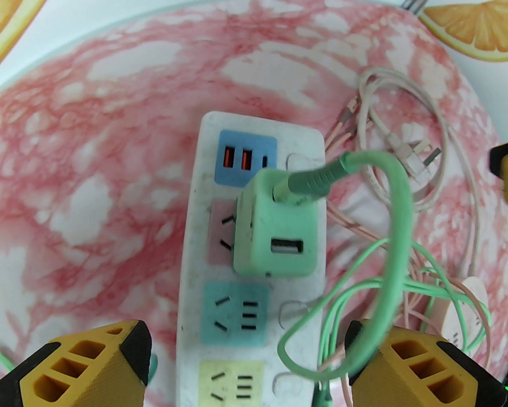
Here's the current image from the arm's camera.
Counting items across the picture from one side, which side, left or right, should you count from for the green plug seen at (274, 234) to be counted after the white power strip seen at (190, 246)?
left
Seen from the camera, does reaching the green plug seen at (274, 234) from its right put the hand between the white power strip seen at (190, 246) and the green plug seen at (274, 234)?
no
